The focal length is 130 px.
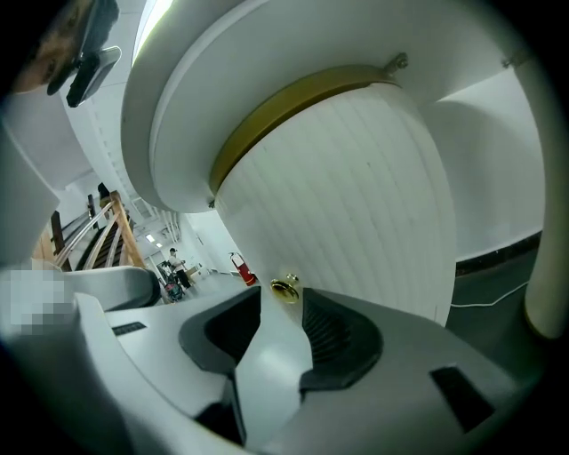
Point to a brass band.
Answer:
[267,115]

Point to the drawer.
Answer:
[356,195]

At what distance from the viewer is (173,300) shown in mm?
2334

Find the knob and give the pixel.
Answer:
(284,288)
